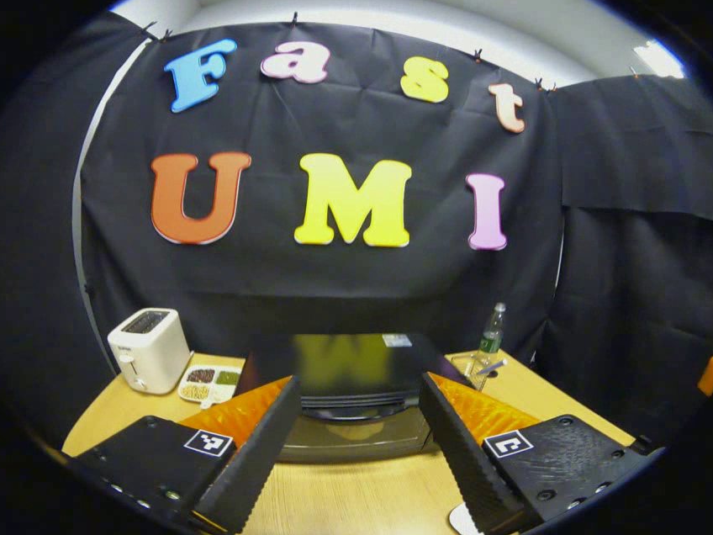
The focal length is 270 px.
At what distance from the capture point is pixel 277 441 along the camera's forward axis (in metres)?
0.10

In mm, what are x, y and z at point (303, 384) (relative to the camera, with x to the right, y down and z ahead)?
(-65, 158, 290)

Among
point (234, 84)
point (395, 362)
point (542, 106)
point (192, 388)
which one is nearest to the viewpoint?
point (395, 362)

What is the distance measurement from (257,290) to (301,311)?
13.1 cm

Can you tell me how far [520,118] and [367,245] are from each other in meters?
0.83

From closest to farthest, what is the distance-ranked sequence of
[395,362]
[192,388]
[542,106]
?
[395,362] → [192,388] → [542,106]

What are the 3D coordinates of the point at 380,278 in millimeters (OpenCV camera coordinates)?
(65, 35, 728)

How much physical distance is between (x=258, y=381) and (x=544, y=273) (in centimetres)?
96.3

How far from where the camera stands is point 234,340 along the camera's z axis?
654mm

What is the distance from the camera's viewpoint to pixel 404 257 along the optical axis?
0.74m

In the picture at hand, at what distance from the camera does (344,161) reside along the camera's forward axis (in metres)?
0.68

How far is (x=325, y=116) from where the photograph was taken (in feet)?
2.11

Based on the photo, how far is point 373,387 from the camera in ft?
0.95

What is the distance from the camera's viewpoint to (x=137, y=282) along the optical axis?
1.799ft

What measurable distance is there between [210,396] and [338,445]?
28.4cm

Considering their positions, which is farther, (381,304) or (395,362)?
(381,304)

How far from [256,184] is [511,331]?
38.87 inches

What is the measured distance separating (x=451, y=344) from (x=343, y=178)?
2.191 feet

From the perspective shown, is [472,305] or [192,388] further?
[472,305]

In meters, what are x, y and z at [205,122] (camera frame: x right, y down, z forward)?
(-0.429, -0.458, 0.561)

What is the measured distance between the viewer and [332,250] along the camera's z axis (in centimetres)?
69.5

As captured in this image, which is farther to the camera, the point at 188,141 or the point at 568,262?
the point at 568,262

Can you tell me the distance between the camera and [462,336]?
0.81m
